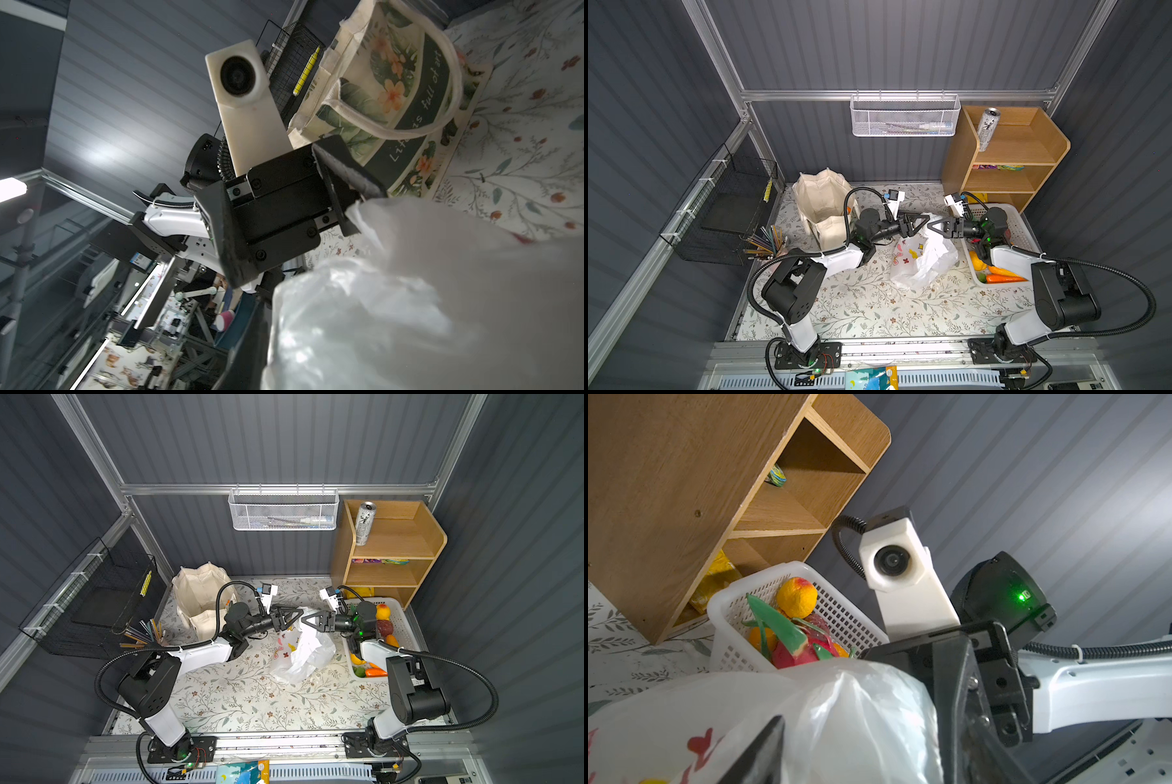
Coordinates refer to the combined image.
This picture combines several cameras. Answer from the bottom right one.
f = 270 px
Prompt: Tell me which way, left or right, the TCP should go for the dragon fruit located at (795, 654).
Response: Aligning the TCP with the dragon fruit located at (795, 654) requires a shift to the left.

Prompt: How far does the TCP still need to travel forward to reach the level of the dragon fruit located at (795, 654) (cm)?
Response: Only counting the approach direction, the dragon fruit located at (795, 654) is forward of the fingertip plane by 21.8 cm.

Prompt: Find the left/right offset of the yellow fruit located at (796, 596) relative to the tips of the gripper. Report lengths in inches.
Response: Lining my fingers up with the yellow fruit located at (796, 596) takes a sideways move of 4.7 in to the left.

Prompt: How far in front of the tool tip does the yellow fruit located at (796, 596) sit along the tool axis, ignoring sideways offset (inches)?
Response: Along the tool axis, the yellow fruit located at (796, 596) sits beyond the tool tip by 12.9 in.

